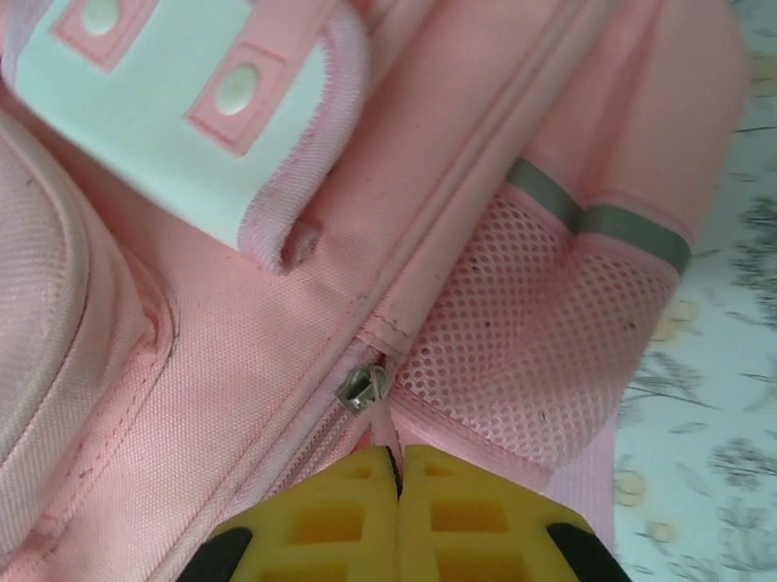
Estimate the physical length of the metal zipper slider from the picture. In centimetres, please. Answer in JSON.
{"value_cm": 1.3}
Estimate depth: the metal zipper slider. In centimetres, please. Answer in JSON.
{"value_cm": 10.9}
